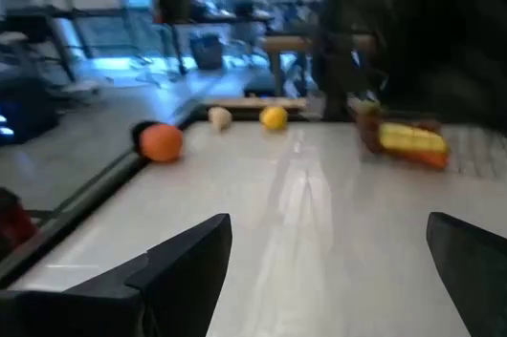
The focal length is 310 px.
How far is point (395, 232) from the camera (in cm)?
41.9
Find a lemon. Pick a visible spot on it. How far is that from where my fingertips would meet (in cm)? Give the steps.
Where the fingertips would meet: pixel (329, 228), depth ≈ 11.0 cm
Lemon: pixel (274, 117), depth ≈ 69.9 cm
Forward = object depth - fingertip depth = 69.9 - 11.0 = 58.9 cm
Right of the fingertips ≈ -7.0 cm
Down from the fingertips ≈ -14.8 cm
Straight-line distance = √(forward² + right² + down²) = √(58.9² + (-7.0)² + (-14.8)²) = 61.1 cm
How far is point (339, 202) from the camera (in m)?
0.479
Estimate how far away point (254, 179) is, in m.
0.545
